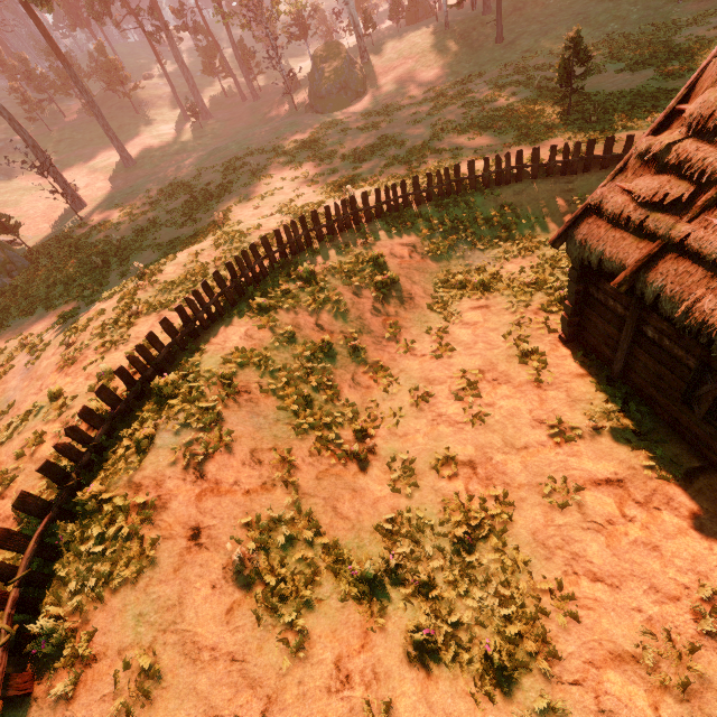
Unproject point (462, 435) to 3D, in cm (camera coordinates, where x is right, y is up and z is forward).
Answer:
(270, -200, 933)

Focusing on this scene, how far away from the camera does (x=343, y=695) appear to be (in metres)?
5.61

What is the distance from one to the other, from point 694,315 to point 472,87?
30.6 metres

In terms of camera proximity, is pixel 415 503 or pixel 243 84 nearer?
pixel 415 503

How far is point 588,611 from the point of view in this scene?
20.7 feet

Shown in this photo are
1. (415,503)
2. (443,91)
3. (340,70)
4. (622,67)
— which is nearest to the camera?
(415,503)

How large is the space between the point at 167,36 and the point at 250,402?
56500mm

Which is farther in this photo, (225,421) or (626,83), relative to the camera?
(626,83)

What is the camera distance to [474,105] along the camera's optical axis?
24.8 metres

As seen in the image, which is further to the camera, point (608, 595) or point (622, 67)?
point (622, 67)

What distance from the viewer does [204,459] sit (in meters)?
7.82

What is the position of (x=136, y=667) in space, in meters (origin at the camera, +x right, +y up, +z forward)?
(-3.31, -4.60, 5.34)

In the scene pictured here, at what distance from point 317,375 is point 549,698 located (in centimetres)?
828

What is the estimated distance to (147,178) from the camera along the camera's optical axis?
36.4m

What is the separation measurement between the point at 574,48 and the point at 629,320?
57.6ft

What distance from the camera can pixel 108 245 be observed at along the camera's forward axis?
80.0 ft

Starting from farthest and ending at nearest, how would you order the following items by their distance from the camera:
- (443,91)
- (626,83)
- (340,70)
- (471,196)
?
(340,70)
(443,91)
(626,83)
(471,196)

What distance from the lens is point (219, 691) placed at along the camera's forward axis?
5238 millimetres

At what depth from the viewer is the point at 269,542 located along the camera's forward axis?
7.04m

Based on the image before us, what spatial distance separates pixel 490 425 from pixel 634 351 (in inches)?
144

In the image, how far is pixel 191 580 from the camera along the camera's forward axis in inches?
243

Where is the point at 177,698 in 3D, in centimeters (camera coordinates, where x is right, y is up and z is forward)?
(-258, -485, 511)

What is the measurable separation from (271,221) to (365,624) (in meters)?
16.0
